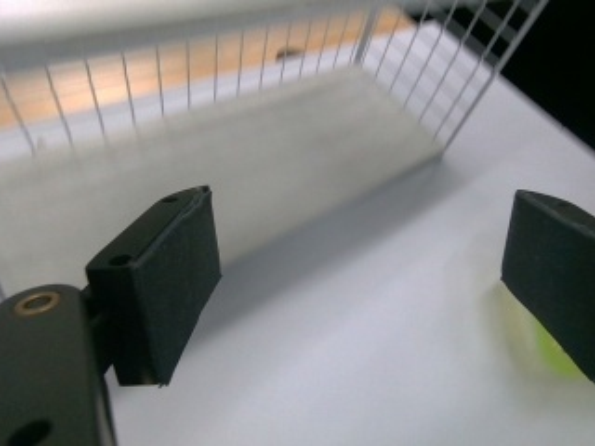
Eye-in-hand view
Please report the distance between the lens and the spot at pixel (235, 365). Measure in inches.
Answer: approx. 10.7 inches
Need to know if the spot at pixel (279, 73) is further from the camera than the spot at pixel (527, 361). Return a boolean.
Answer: true
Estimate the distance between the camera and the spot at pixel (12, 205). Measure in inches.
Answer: approx. 11.5 inches
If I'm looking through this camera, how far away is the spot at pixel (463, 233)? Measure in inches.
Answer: approx. 14.8 inches
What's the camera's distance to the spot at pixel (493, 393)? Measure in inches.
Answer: approx. 11.4 inches
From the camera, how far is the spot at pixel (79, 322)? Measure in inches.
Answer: approx. 2.6 inches
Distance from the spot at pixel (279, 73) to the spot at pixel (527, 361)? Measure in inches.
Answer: approx. 14.3 inches
